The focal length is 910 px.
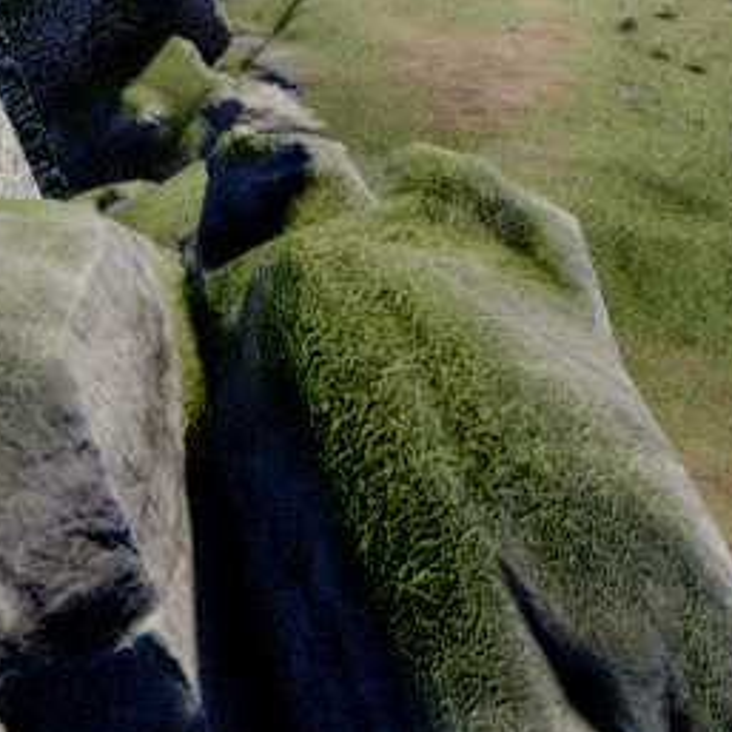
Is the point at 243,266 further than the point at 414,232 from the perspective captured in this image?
No

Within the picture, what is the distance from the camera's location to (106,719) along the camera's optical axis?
5.04 metres

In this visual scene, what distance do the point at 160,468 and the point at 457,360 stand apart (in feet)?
6.36

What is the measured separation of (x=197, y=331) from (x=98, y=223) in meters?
1.33

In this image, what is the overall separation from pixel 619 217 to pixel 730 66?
34.7 feet

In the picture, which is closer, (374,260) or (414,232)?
(374,260)

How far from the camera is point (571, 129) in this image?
2535 centimetres

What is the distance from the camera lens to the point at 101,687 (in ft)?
16.4

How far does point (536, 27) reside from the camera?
30.9 metres

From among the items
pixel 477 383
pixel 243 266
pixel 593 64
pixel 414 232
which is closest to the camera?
pixel 477 383

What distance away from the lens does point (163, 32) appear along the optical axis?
1238 inches

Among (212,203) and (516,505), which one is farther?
(212,203)

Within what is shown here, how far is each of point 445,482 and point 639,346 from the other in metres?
16.2

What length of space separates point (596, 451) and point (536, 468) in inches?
23.2

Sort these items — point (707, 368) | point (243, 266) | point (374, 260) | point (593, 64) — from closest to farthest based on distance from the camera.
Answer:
point (374, 260), point (243, 266), point (707, 368), point (593, 64)

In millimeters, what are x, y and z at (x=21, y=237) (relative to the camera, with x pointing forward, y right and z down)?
(5367, -2149, -792)

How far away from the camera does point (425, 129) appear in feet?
89.4

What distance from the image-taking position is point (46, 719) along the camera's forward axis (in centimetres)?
477

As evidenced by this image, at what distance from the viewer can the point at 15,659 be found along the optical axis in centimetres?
455

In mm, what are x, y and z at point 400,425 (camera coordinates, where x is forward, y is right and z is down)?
(5218, 148, 293)

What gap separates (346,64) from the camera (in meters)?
30.7

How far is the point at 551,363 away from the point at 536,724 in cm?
223

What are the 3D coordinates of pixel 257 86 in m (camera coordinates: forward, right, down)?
(30.84, -3.77, -9.82)
